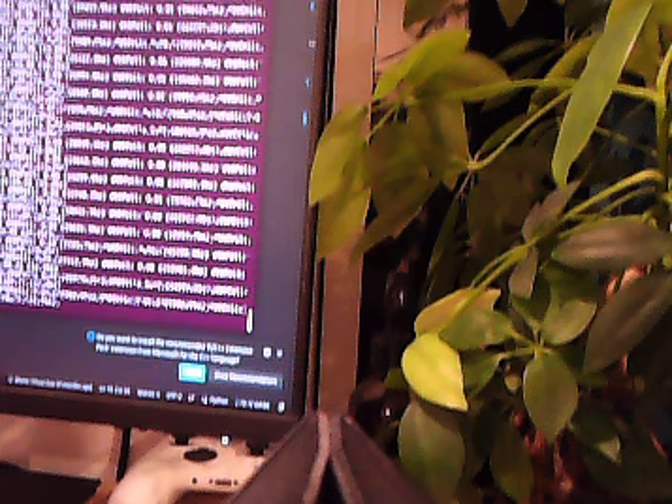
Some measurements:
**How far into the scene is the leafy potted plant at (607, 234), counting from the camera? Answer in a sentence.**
That's 430 mm.

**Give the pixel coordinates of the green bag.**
I can't answer that: there isn't a green bag in the photo.

